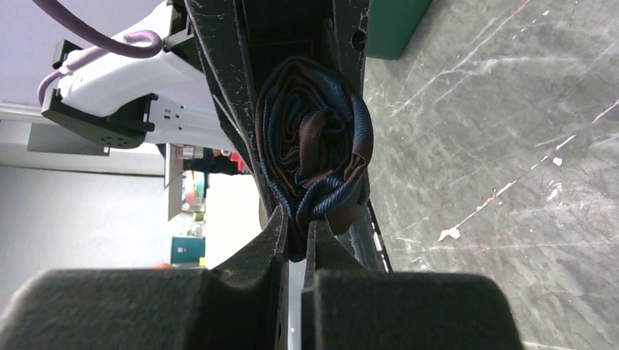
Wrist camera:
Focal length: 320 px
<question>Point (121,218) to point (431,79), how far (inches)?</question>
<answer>Just about 124.5 inches.</answer>
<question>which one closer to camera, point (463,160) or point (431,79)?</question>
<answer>The closer one is point (463,160).</answer>
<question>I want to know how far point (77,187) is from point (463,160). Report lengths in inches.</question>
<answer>Around 138.8 inches.</answer>
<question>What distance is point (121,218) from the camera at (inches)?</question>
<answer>The depth is 112.7 inches.</answer>
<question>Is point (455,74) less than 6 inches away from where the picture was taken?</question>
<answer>nope</answer>
